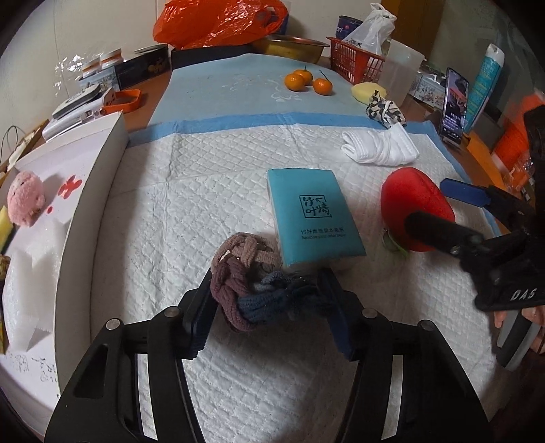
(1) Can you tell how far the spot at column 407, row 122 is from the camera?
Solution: Roughly 28.4 cm from the viewpoint.
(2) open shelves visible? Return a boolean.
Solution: false
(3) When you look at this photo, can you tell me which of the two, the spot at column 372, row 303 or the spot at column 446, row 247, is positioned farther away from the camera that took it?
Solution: I think the spot at column 372, row 303.
